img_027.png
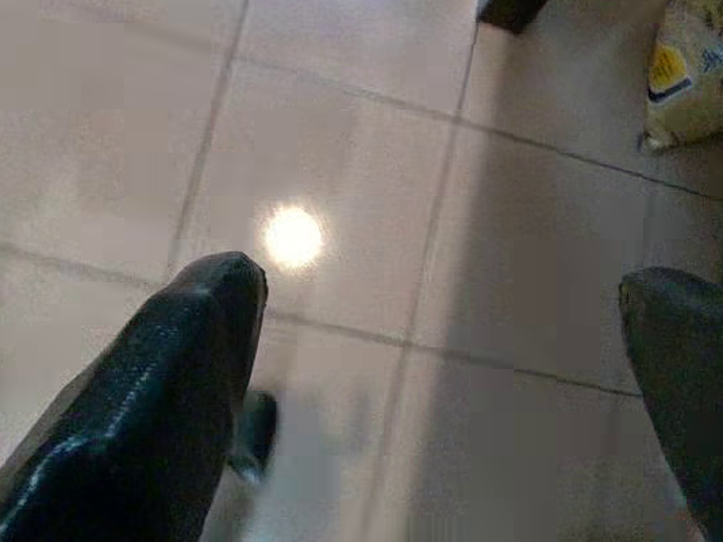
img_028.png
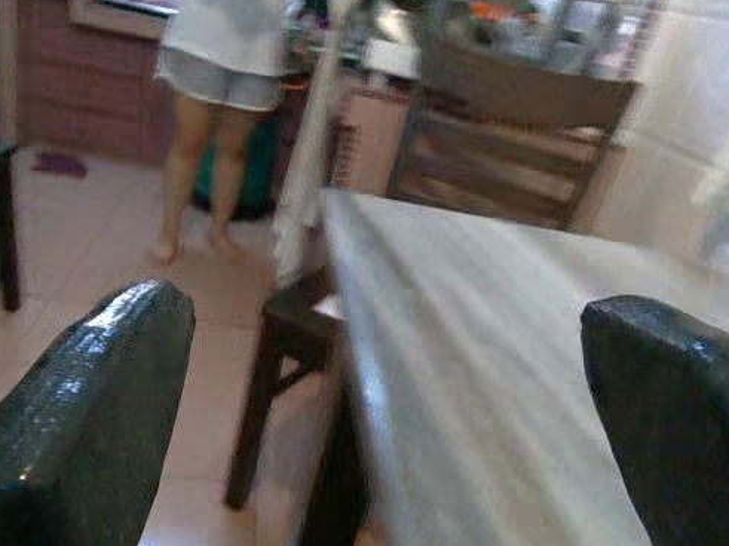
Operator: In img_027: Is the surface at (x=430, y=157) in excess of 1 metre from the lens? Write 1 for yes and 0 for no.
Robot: 0
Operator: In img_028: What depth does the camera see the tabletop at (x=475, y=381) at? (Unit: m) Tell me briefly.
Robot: Approximately 0.33 metres.
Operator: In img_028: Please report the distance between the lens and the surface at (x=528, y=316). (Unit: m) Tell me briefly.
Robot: Around 0.42 metres.
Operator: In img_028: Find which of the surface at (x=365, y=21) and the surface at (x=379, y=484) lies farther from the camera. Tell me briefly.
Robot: the surface at (x=365, y=21)
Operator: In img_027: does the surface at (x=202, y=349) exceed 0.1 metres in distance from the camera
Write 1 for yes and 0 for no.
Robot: 0
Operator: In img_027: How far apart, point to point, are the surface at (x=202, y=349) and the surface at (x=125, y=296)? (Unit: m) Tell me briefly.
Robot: About 0.62 metres, straight-line.
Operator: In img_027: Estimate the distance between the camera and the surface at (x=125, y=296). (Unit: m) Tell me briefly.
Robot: Somewhere near 0.64 metres.
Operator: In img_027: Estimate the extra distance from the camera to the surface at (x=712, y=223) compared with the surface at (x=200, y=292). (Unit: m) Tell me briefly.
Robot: Looks like 0.72 metres.
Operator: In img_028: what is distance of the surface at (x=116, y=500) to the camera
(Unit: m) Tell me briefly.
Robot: 0.07 metres, roughly.
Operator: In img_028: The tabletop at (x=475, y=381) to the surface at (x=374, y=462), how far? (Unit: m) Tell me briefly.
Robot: Estimated: 0.09 metres.
